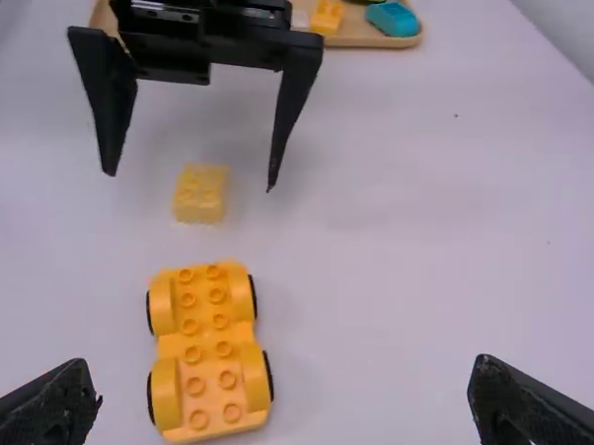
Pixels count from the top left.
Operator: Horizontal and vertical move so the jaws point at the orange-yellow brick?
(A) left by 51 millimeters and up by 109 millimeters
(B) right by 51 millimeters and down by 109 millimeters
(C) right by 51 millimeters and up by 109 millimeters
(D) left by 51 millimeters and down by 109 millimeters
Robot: C
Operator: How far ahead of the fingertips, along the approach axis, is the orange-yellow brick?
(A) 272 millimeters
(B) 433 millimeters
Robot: B
